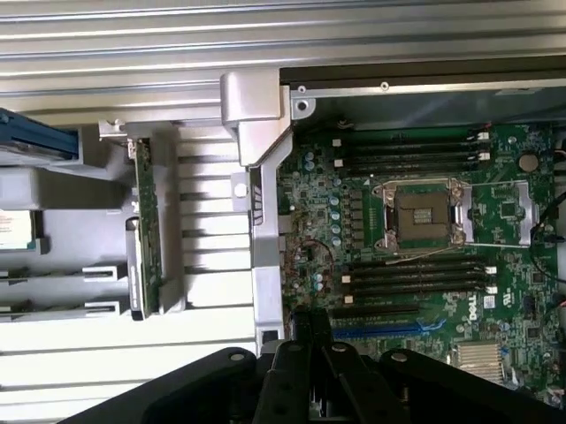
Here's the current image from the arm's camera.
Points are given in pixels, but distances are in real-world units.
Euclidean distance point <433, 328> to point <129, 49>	43.5 centimeters
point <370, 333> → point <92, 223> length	31.3 centimeters
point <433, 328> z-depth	35.0 centimeters
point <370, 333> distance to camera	35.7 centimeters
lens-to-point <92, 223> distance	36.7 centimeters
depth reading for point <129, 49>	37.4 centimeters
